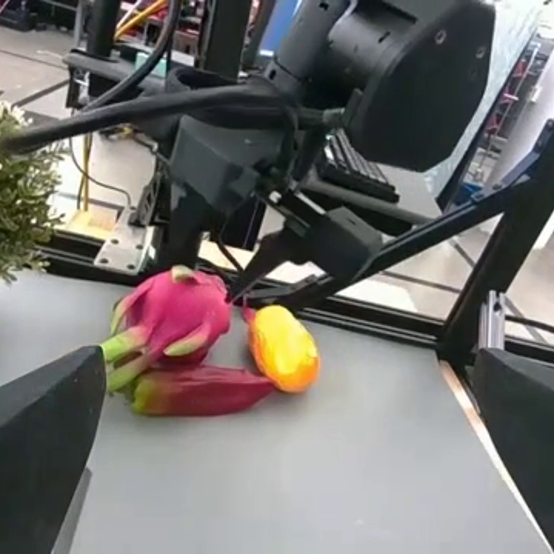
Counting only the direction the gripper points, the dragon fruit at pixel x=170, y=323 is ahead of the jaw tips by 28 cm.
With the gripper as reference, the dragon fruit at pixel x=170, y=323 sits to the left.
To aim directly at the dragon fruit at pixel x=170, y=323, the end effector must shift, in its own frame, down.
